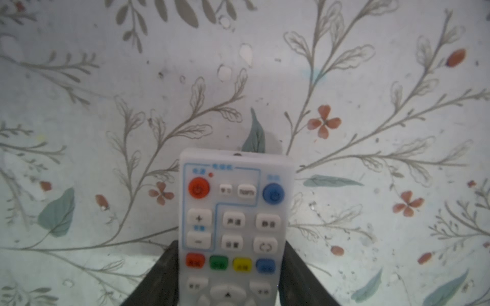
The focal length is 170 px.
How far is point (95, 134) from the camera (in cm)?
8.5
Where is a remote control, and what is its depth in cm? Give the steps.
Pixel: (235, 186)
Edge pixels: (179, 227), (286, 228)
Span in the image = sqrt((286 - 179)^2 + (228 - 227)^2) = 107 px
Actual span: about 4.5 cm
Depth = focal length * actual span / span in the image = 170 * 4.5 / 107 = 7.1 cm
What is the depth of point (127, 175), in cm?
8.9
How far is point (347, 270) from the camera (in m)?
0.10
